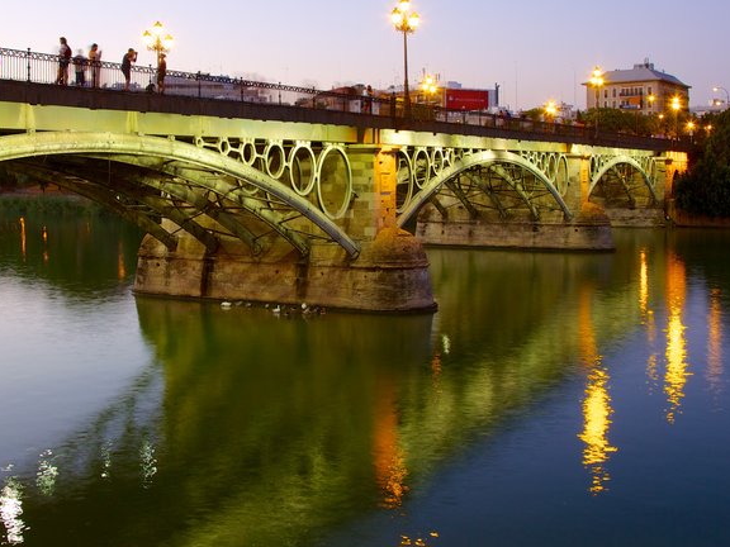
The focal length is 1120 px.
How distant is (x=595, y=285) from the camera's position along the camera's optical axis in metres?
45.1

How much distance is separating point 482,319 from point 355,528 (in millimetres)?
20389

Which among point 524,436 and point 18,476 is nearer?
point 18,476

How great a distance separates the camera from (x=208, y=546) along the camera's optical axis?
14135 millimetres

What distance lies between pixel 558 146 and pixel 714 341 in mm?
26448

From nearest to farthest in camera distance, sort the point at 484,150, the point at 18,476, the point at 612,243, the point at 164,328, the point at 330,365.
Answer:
the point at 18,476 < the point at 330,365 < the point at 164,328 < the point at 484,150 < the point at 612,243

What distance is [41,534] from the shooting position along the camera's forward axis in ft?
46.6

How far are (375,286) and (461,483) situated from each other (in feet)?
52.3

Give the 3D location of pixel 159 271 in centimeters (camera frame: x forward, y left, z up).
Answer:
(3641, 678, 6)

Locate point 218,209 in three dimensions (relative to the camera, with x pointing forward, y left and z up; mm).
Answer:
(32148, 4242, 1855)

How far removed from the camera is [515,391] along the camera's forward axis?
24412 millimetres

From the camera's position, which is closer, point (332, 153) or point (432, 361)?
point (432, 361)

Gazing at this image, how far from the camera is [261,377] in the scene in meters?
25.3

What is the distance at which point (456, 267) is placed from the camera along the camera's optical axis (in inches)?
2038

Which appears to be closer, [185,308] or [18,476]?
[18,476]

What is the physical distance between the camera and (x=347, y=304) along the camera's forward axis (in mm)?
33141

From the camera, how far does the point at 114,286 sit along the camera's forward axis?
140 feet

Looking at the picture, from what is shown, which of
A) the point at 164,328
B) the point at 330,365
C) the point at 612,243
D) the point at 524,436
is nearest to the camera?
the point at 524,436

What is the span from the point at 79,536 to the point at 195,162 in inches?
523

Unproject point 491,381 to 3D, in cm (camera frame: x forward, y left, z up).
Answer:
(2556, -283, -244)

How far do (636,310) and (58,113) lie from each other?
869 inches

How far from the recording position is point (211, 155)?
86.7 feet

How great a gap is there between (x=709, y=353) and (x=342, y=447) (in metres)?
13.6
